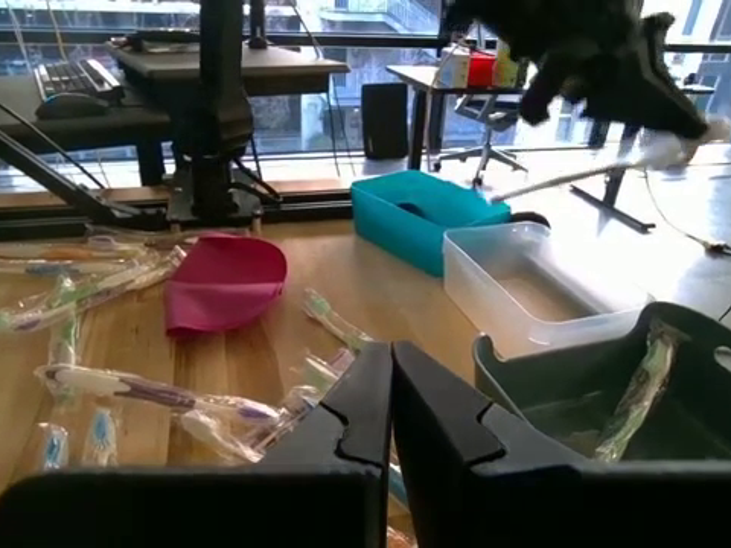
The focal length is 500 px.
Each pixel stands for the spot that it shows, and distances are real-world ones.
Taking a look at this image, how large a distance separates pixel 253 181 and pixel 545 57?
1.610 ft

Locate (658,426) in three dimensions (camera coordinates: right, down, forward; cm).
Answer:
(22.3, 11.7, 38.4)

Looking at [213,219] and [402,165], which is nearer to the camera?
[213,219]

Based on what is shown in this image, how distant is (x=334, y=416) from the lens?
7.0cm

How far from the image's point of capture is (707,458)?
36.0 cm

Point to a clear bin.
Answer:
[536,289]

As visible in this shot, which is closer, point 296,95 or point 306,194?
point 306,194

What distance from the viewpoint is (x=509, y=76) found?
7.577 feet

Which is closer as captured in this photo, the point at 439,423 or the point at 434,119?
the point at 439,423

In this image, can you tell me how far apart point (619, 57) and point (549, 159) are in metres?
3.862

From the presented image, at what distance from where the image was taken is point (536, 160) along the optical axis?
3871 millimetres

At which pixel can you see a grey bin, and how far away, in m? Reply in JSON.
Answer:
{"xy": [675, 381], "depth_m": 0.401}

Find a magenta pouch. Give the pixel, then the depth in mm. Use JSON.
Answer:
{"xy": [226, 282], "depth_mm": 505}

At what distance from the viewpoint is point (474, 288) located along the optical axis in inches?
19.04

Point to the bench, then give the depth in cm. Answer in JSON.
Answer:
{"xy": [233, 358], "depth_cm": 43.2}

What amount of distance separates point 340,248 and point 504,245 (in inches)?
7.95

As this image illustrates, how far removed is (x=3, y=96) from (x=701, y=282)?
108.78 inches

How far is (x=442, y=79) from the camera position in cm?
231.3

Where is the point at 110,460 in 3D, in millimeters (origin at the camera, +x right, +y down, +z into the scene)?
(-172, 125, 327)

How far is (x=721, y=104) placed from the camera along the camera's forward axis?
453.0cm

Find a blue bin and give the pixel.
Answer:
[424,213]

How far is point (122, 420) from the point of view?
360 millimetres
